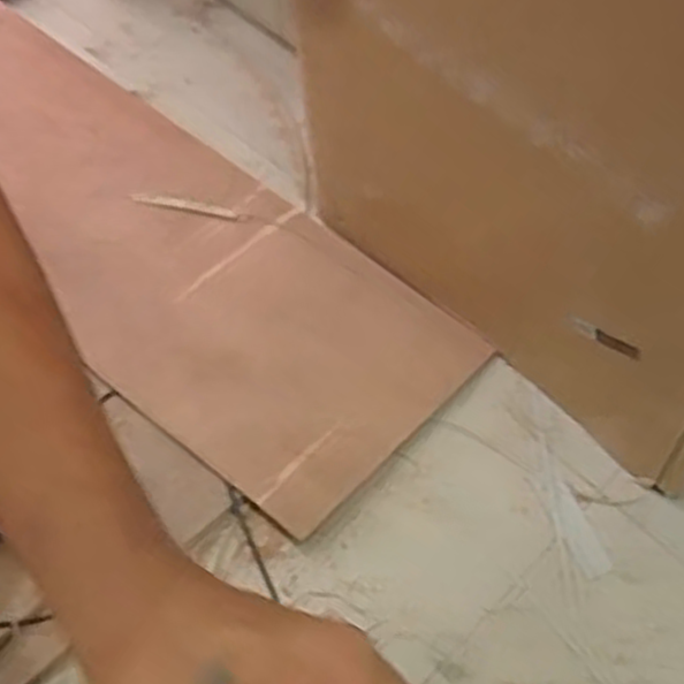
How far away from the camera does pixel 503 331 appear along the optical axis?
1309 mm

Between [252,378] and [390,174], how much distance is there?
37.0 cm

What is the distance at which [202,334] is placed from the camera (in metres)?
1.44

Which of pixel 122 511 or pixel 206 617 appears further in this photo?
pixel 122 511

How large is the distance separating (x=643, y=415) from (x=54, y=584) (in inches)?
40.20

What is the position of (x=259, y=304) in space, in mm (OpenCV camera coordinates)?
(-128, -53, 1473)

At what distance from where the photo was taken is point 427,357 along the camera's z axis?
138.5 cm

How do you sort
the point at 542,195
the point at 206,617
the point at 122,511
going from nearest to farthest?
the point at 206,617
the point at 122,511
the point at 542,195

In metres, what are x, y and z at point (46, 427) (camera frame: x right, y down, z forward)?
(-0.098, 0.031, 0.306)

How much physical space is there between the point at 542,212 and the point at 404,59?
0.815 ft

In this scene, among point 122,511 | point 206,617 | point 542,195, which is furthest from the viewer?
point 542,195

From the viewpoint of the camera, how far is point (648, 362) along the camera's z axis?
109.0cm

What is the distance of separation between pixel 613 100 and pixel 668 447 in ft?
1.59

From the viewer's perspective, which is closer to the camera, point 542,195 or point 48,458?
point 48,458

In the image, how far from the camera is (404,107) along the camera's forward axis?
3.960ft

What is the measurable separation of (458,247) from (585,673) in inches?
24.68

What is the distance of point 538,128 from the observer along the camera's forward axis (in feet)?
3.40

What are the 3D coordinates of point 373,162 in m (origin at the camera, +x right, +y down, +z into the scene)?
(0.053, -0.255, 1.359)

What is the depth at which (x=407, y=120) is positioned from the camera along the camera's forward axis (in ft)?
4.01

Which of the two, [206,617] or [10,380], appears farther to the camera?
[10,380]

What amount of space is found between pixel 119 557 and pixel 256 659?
5.9 cm

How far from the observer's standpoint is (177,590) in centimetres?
27.2

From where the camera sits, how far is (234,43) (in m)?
1.93
